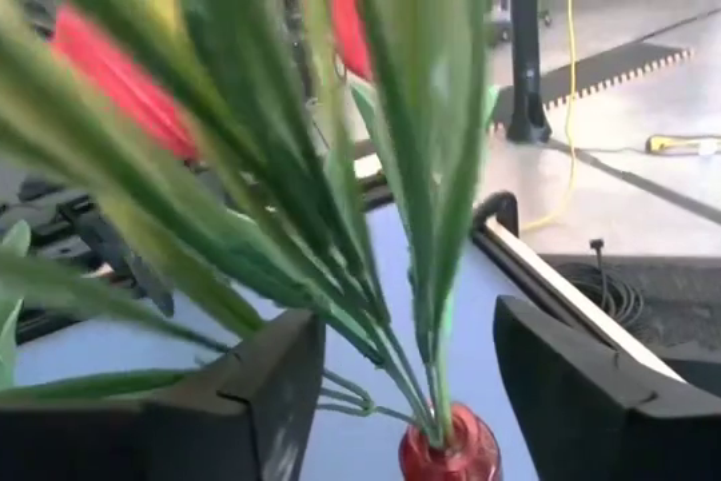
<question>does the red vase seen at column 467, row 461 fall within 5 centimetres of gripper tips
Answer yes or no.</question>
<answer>no</answer>
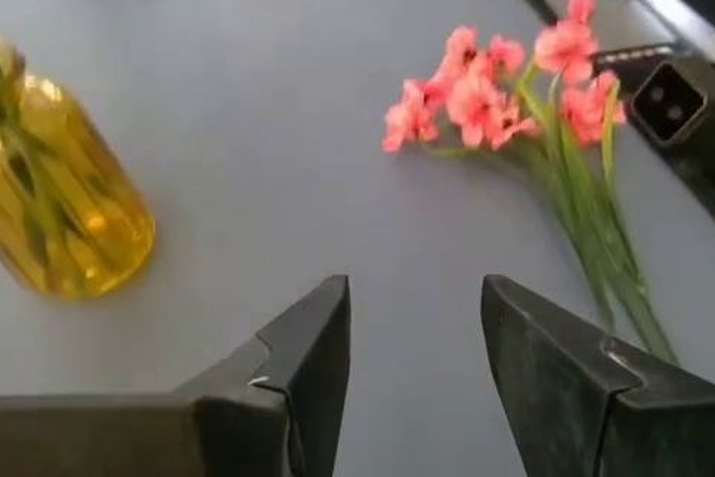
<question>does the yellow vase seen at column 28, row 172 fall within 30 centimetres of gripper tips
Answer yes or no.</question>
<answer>yes</answer>
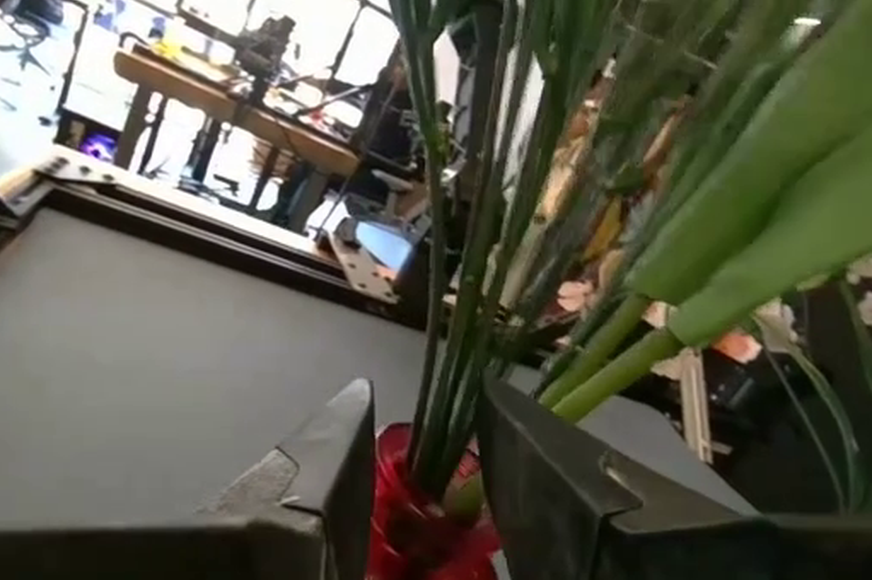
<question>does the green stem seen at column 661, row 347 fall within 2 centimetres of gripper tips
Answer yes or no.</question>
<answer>no</answer>
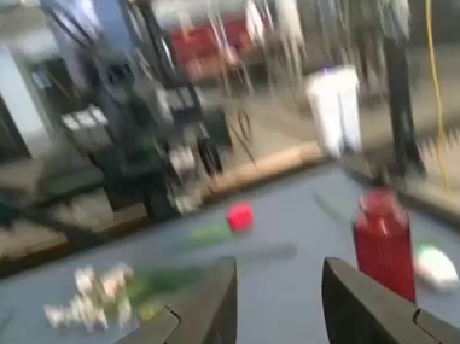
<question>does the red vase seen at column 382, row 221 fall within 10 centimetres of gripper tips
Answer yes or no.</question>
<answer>no</answer>
